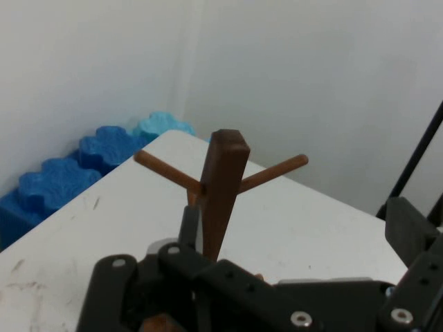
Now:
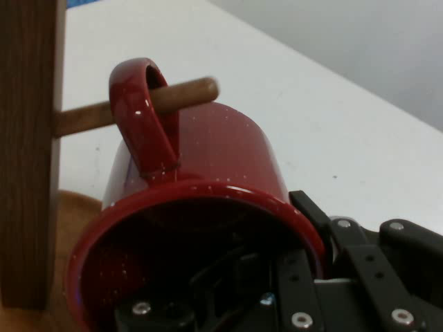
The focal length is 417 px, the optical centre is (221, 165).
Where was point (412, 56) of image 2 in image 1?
[348, 140]
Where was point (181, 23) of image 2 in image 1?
[187, 162]
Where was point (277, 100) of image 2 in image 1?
[263, 214]
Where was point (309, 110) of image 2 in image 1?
[285, 217]
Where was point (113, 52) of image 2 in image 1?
[153, 198]
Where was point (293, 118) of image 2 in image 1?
[276, 226]
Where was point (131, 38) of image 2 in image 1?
[160, 184]
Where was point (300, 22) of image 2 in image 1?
[260, 120]
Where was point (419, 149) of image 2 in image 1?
[360, 233]
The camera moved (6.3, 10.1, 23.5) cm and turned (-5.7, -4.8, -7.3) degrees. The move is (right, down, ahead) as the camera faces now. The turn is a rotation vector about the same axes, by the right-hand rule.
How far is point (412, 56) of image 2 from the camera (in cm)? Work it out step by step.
In image 1: (348, 140)
Lens distortion: small
Without the rotation = (348, 140) rotated by (5.7, 4.8, 7.3) degrees = (394, 116)
Disparity in y = 116 - 56 = 60 px
Pixels from centre = 116 - 165 = -49 px
Depth = (focal length · move down - pixels from centre · move ahead) / disparity = (417 · 10.1 - (-49) · 23.5) / 60 = (4211.7 - (-1151.5)) / 60 = 5363.2 / 60 = 89.4 cm
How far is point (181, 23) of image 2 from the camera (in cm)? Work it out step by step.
In image 1: (187, 162)
Lens distortion: small
Without the rotation = (187, 162) rotated by (5.7, 4.8, 7.3) degrees = (225, 118)
Disparity in y = 118 - 23 = 95 px
Pixels from centre = 118 - 165 = -47 px
Depth = (focal length · move down - pixels from centre · move ahead) / disparity = (417 · 10.1 - (-47) · 23.5) / 95 = (4211.7 - (-1104.5)) / 95 = 5316.2 / 95 = 56.0 cm
